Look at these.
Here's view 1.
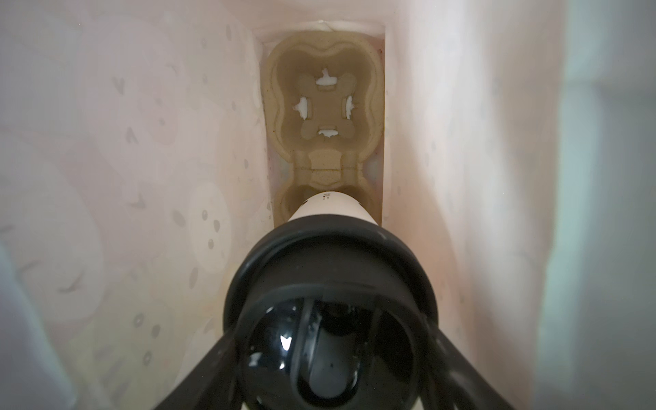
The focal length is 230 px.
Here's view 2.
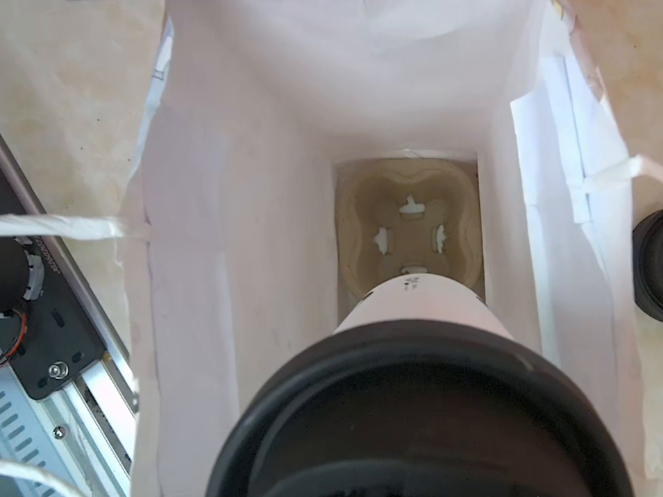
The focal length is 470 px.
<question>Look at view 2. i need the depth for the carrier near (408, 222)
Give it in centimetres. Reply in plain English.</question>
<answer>36.0 cm from the camera.</answer>
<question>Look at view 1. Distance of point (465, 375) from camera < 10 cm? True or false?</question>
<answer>True.</answer>
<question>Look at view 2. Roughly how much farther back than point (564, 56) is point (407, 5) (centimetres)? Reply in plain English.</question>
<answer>Point (407, 5) sits 3.0 cm further back.</answer>
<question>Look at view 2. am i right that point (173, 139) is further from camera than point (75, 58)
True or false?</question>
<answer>False.</answer>
